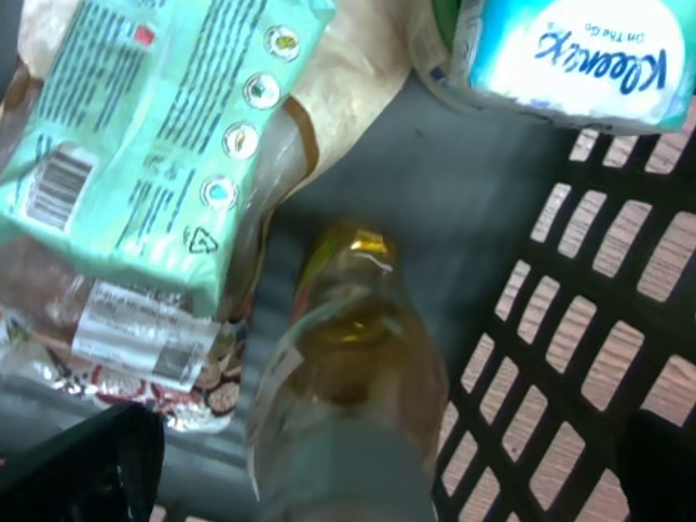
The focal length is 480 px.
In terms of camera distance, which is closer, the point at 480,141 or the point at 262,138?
the point at 262,138

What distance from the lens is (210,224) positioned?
0.550ft

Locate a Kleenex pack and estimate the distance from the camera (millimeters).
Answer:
[582, 45], 98 millimeters

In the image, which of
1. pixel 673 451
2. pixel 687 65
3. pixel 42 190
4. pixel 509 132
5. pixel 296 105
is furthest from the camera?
pixel 509 132

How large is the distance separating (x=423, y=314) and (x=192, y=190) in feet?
0.40

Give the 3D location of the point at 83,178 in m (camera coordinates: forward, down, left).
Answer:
(0.163, -0.027, 0.086)

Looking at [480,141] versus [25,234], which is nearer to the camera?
[25,234]

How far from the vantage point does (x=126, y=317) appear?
0.636 feet

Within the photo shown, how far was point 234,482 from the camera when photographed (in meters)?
0.25

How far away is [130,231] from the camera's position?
16.6 centimetres

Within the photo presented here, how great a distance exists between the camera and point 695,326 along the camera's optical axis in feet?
0.38

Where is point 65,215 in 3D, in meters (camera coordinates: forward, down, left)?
(0.163, -0.015, 0.092)

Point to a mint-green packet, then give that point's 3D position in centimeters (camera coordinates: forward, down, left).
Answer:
(161, 111), at (16.5, -5.0, 6.2)

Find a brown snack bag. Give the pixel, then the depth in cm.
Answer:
(132, 348), 20.0 cm

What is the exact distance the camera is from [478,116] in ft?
0.68

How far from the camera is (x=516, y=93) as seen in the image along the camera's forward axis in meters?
0.11

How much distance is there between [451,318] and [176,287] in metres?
0.12

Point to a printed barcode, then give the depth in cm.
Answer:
[58, 185], 16.2 cm

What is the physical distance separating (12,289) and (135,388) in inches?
2.44

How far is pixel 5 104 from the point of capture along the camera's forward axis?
18.3 centimetres
